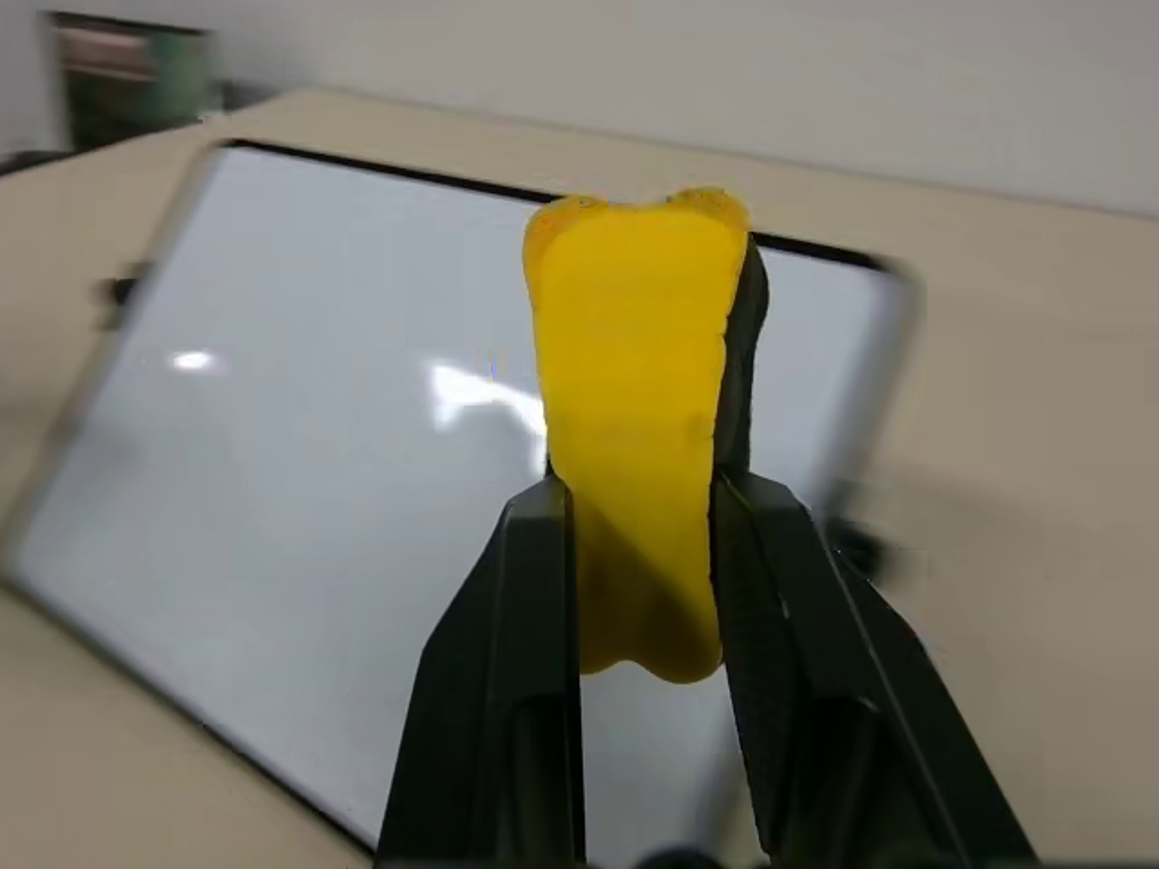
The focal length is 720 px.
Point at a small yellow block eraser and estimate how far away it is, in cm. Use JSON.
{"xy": [638, 417], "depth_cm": 9.0}
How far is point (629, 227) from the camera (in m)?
0.09
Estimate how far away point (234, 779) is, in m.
0.21
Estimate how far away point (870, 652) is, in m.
0.07
